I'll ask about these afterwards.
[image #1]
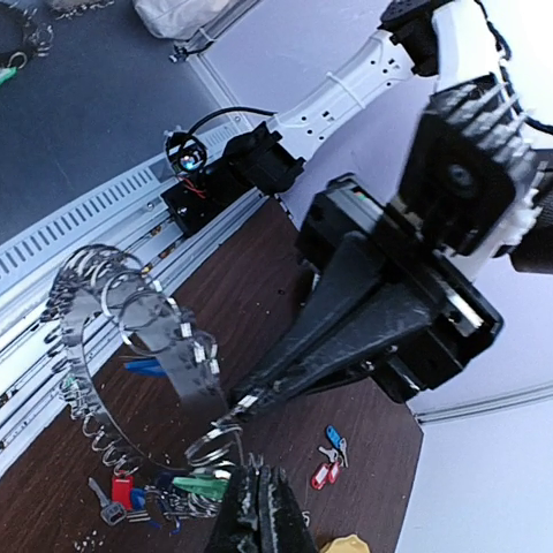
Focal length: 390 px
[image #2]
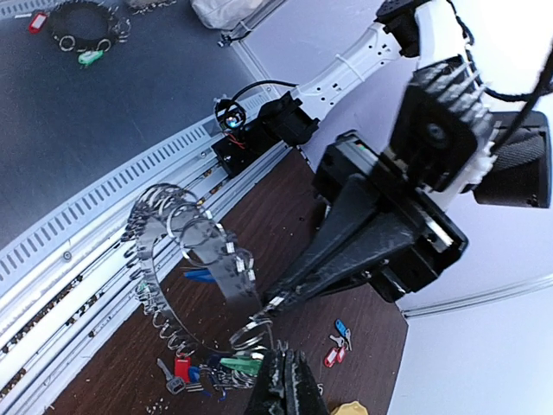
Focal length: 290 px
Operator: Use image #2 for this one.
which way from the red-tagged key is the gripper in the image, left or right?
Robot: right
